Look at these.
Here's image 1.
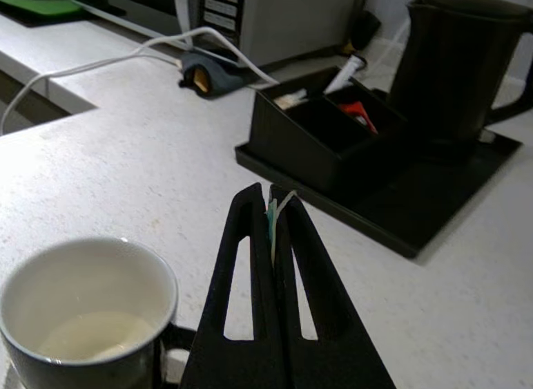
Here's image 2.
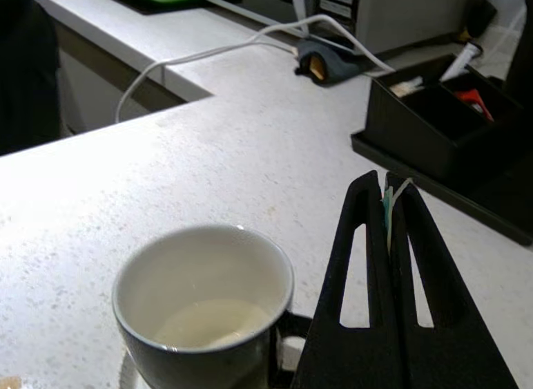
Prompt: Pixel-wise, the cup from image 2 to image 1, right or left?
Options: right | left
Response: left

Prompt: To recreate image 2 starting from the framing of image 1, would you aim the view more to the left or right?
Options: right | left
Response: left

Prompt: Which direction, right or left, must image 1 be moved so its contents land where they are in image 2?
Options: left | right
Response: right

